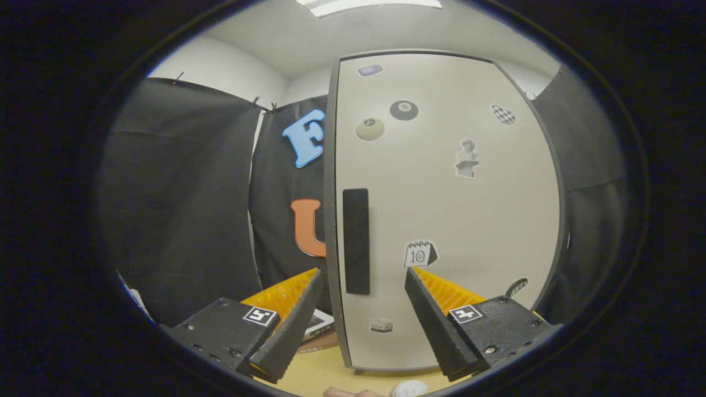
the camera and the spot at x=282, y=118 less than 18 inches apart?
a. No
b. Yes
a
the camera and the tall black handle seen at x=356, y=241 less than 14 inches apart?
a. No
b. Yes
b
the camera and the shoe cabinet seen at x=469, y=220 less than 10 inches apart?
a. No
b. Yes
b
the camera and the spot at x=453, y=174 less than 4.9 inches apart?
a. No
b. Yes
a
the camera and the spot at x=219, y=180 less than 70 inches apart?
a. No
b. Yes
b
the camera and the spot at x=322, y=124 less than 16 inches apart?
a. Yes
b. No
b
